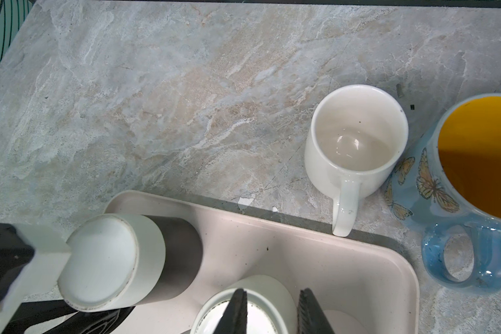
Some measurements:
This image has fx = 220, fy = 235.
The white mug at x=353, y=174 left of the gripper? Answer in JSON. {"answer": false}
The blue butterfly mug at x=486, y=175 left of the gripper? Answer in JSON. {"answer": false}
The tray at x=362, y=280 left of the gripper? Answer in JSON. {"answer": false}
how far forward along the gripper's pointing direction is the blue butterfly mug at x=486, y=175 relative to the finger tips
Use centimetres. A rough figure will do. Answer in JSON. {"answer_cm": 12}
